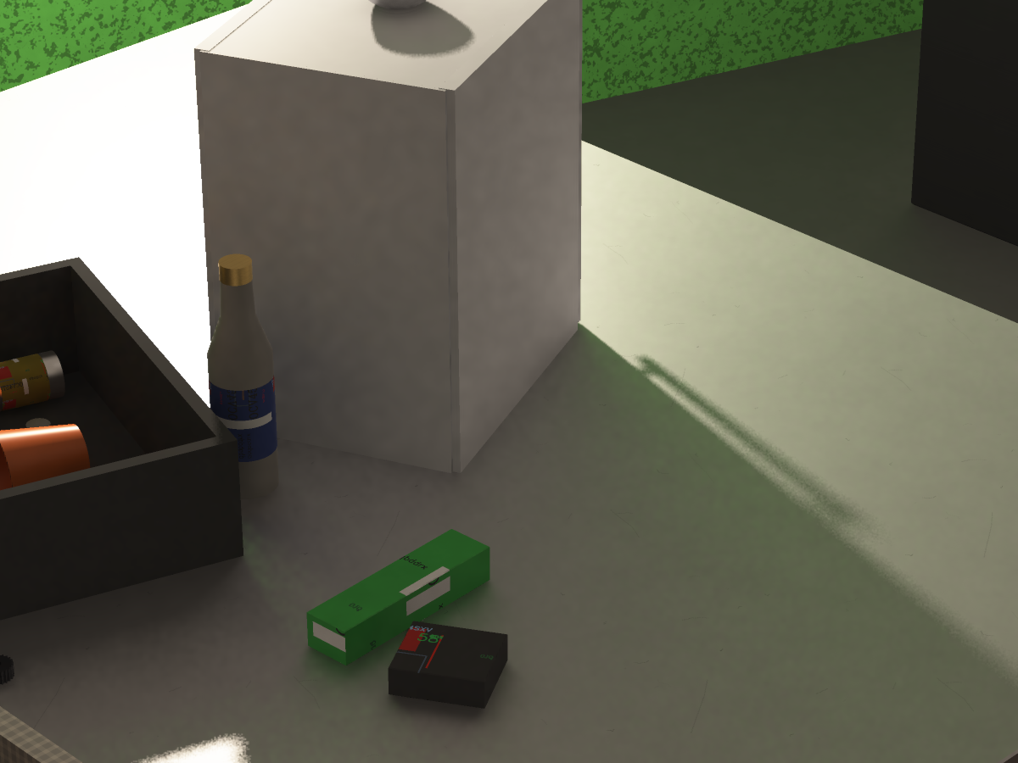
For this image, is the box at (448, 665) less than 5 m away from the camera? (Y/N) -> Y
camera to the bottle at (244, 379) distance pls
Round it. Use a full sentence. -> From the viewpoint of this photo, the bottle at (244, 379) is 2.9 m away.
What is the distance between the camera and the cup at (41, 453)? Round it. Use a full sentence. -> The cup at (41, 453) has a depth from the camera of 2.9 m.
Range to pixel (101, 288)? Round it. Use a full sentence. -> In this image, the depth of pixel (101, 288) is roughly 3.1 m.
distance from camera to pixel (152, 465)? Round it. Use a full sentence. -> From the lens, pixel (152, 465) is about 2.8 m away.
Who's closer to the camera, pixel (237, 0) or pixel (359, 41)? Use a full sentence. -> Between pixel (237, 0) and pixel (359, 41), the one that comes first in depth is pixel (359, 41).
